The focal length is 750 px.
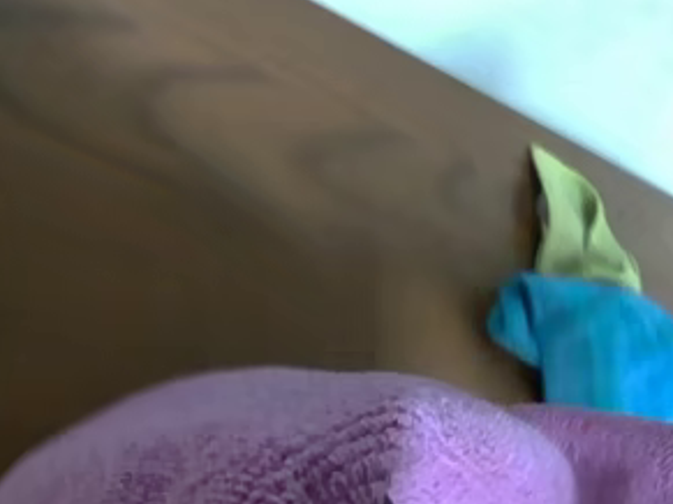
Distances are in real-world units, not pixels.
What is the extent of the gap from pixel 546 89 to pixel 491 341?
0.215 m

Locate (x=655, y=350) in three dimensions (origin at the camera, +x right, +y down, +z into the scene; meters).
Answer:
(0.245, 0.076, 0.578)

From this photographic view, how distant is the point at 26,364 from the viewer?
285 millimetres

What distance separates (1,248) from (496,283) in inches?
13.89

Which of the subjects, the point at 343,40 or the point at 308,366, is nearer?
the point at 308,366

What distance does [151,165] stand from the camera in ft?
1.136

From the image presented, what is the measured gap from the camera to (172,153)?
1.169 ft

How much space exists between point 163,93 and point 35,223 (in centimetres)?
9.6

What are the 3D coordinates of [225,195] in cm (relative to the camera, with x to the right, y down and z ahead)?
(-5.6, -2.8, 37.5)

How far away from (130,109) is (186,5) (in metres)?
0.073

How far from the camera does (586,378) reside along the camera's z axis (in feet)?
1.805

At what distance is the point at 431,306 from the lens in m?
0.481

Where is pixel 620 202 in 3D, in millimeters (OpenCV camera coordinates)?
(278, -49, 738)

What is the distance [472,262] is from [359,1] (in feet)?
0.625

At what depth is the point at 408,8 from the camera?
0.488m

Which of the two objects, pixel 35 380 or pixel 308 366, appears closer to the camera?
pixel 35 380

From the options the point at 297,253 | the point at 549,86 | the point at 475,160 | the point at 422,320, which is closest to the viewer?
the point at 297,253

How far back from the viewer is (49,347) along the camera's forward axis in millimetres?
294

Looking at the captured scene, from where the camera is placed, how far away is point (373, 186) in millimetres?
462

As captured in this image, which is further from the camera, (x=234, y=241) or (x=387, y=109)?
(x=387, y=109)

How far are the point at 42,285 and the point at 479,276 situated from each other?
31.7 centimetres

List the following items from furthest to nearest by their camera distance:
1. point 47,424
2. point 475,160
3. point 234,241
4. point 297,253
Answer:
point 475,160, point 297,253, point 234,241, point 47,424

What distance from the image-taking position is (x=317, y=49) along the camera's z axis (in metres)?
0.451
